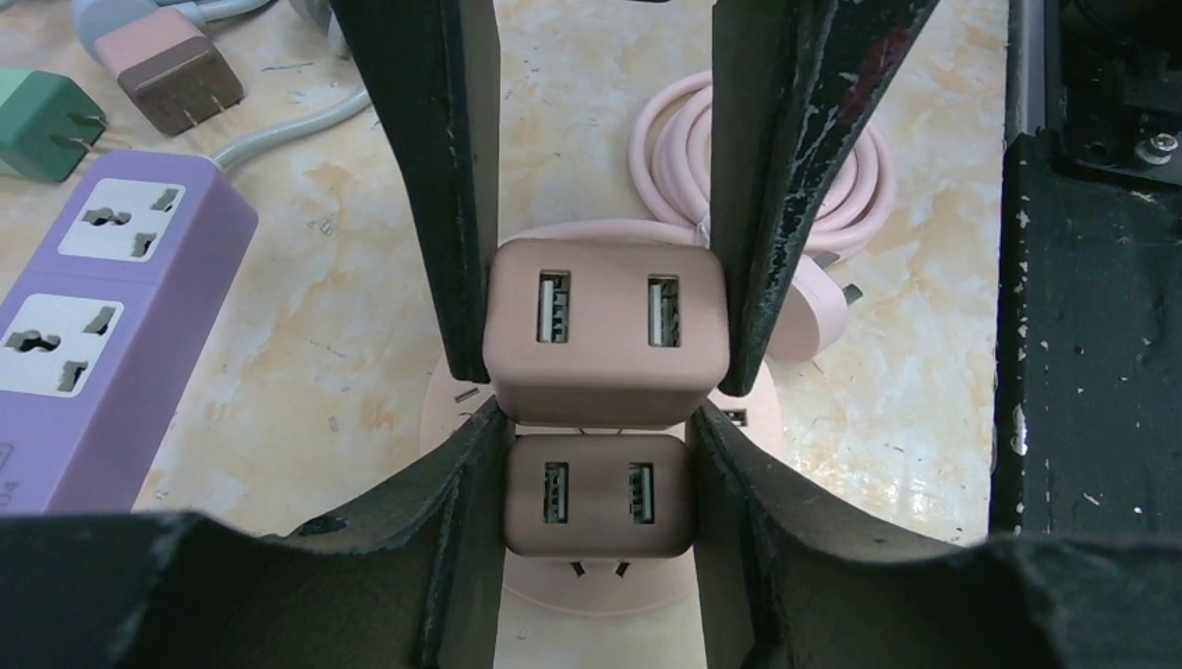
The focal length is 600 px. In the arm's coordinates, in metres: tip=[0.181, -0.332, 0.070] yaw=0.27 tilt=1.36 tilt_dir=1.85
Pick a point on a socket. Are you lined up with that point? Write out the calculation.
Socket: pixel (109, 310)
Going straight down, the gripper lands at: (600, 412)
Offset right in the image ≈ -0.164 m
Offset up in the image ≈ 0.045 m
Image right, in the arm's axes = (cos(yaw), sin(yaw)) = (cos(0.27), sin(0.27)) = (0.964, 0.267)
Image up, in the arm's axes = (-sin(yaw), cos(yaw)) = (-0.267, 0.964)
Move = offset right * image right + offset up * image up = -0.164 * (0.964, 0.267) + 0.045 * (-0.267, 0.964) = (-0.170, 0.000) m
New position = tip + move = (0.181, -0.332) + (-0.170, 0.000) = (0.011, -0.332) m
Length of the move = sqrt((-0.170)^2 + 0.000^2) = 0.170 m
Lined up (within 0.02 m)? 0.170 >= 0.02, so no
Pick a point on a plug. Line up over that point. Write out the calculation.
Plug: pixel (50, 117)
Going straight down, the gripper lands at: (600, 412)
Offset right in the image ≈ -0.230 m
Offset up in the image ≈ 0.141 m
Image right, in the arm's axes = (cos(yaw), sin(yaw)) = (cos(0.27), sin(0.27)) = (0.964, 0.267)
Image up, in the arm's axes = (-sin(yaw), cos(yaw)) = (-0.267, 0.964)
Move = offset right * image right + offset up * image up = -0.230 * (0.964, 0.267) + 0.141 * (-0.267, 0.964) = (-0.259, 0.075) m
New position = tip + move = (0.181, -0.332) + (-0.259, 0.075) = (-0.078, -0.257) m
Length of the move = sqrt((-0.259)^2 + 0.075^2) = 0.270 m
Lined up already (within 0.02 m)? 0.270 >= 0.02, so no
